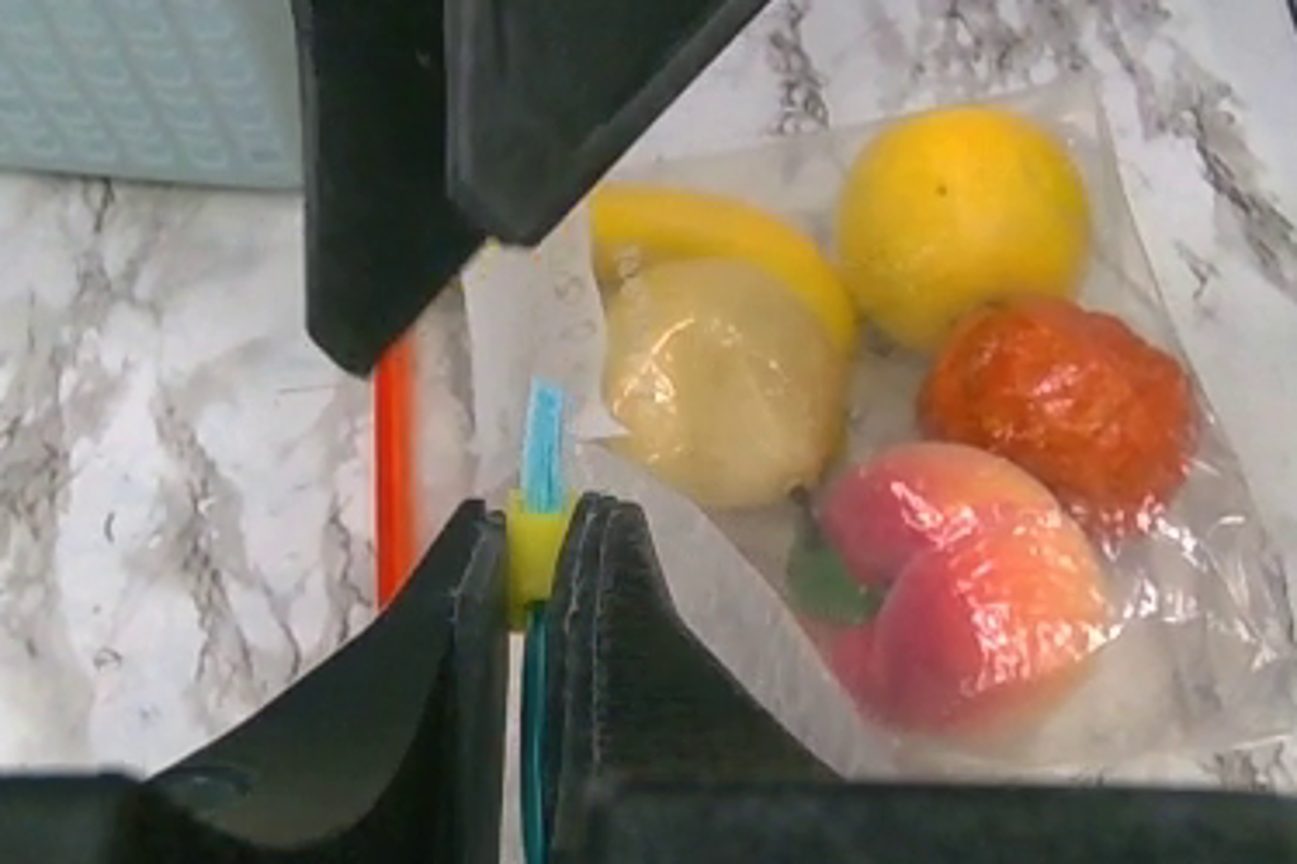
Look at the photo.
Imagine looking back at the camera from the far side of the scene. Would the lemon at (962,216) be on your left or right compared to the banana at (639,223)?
left
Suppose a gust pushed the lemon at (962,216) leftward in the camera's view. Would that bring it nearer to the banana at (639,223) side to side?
yes
